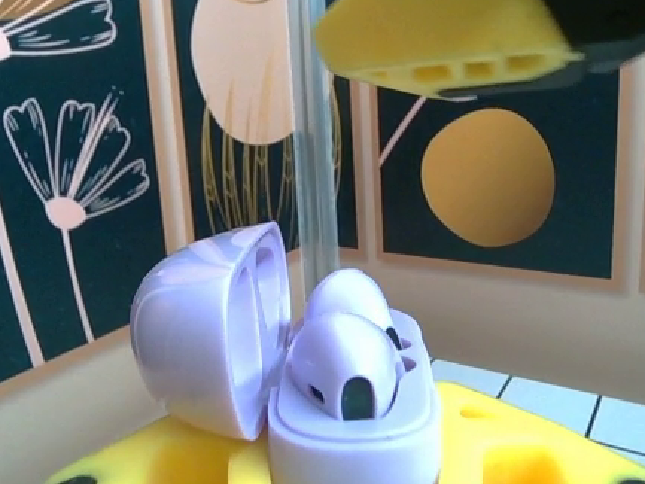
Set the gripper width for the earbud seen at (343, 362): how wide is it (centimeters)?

1.3

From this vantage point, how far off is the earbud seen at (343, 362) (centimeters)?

6.4

